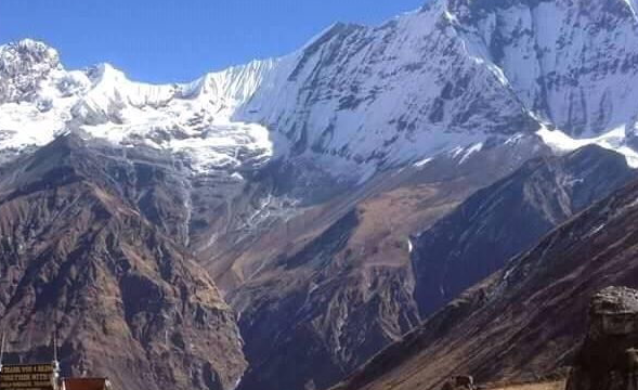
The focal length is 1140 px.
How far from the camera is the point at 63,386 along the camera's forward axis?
1663 inches

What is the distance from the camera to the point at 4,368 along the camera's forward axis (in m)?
41.7

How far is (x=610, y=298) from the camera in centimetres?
5913

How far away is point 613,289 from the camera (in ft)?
204

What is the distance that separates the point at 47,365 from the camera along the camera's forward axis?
41.3 meters

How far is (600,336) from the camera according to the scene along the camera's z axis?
5552 centimetres

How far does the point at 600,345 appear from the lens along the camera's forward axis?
2168 inches

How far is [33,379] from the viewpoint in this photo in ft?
136

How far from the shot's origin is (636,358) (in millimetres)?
53571

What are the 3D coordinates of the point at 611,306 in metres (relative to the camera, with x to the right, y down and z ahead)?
(14.56, 5.54, 57.45)

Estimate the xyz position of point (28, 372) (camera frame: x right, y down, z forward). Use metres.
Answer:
(-10.75, 6.56, 41.57)
